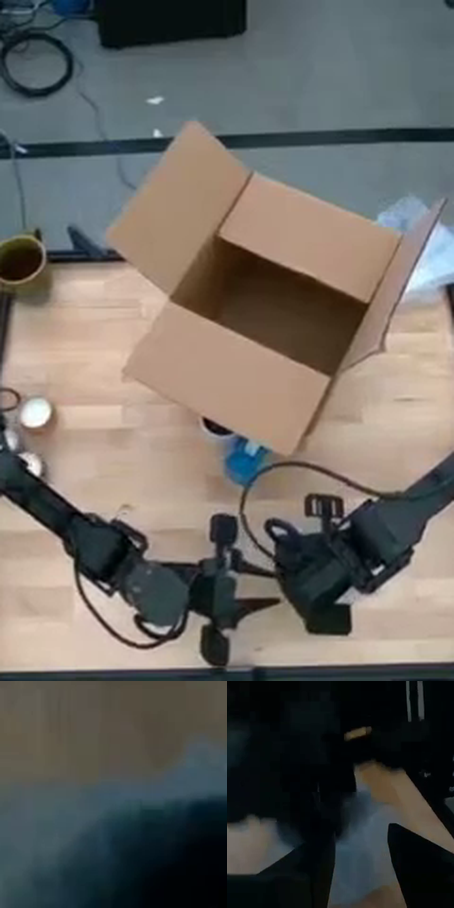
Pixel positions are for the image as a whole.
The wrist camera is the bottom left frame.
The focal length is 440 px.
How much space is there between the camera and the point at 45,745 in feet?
0.52

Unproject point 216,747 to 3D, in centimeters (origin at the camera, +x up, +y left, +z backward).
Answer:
(1.7, -3.7, -15.3)

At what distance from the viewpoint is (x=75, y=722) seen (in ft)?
0.52

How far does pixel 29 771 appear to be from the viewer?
159mm

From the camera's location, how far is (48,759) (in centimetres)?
15.9

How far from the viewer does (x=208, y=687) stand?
0.15m

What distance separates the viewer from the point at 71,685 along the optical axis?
0.16m

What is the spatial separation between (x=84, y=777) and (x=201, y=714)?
0.05 meters

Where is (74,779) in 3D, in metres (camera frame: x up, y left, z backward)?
(0.005, 0.013, -0.160)

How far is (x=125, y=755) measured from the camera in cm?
15.9

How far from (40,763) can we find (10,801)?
0.02m

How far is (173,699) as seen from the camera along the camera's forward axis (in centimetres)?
15.3

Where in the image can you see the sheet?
[205,829]
